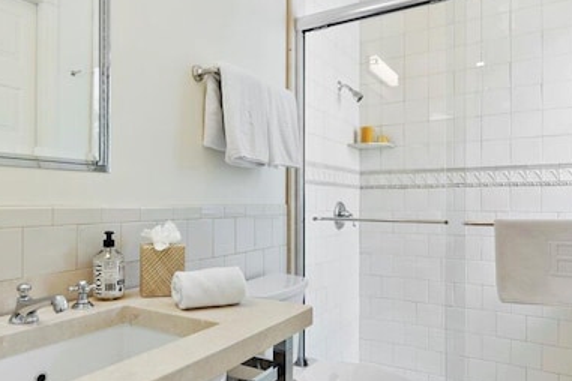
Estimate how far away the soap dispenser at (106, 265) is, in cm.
104.4
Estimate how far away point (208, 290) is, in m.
0.976
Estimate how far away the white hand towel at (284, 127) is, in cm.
169.7
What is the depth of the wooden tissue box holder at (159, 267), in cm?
108.3
